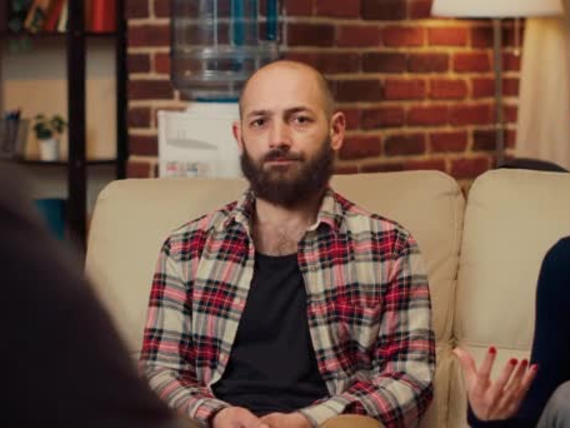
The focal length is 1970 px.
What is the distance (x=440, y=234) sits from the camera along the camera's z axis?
3931 millimetres

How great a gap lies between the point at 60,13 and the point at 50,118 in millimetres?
561

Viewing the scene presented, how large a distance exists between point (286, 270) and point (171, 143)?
1484mm

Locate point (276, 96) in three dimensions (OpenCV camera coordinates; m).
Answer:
(-0.02, -0.23, 3.81)

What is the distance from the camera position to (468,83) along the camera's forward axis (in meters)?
6.84

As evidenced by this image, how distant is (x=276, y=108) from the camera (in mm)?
3803

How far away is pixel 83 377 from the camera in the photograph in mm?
734

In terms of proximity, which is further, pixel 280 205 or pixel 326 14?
pixel 326 14

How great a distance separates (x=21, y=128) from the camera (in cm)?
732

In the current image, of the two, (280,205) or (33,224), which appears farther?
(280,205)

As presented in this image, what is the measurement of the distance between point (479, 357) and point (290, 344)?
451 mm

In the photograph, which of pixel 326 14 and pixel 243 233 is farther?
pixel 326 14

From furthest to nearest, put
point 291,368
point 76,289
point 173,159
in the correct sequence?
point 173,159 → point 291,368 → point 76,289

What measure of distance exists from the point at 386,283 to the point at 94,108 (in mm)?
3628

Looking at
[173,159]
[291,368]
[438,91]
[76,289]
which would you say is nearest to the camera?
[76,289]

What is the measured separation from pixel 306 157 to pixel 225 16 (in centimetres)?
213

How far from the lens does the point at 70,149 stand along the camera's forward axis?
687 cm

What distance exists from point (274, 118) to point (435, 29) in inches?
113

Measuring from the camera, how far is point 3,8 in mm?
7046

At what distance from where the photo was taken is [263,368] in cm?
356

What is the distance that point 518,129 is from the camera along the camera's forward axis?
6.55 meters

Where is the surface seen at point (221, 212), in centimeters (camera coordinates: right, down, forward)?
(-12, 0, 383)

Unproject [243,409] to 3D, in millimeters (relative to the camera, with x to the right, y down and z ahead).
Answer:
(-73, 341, 3439)
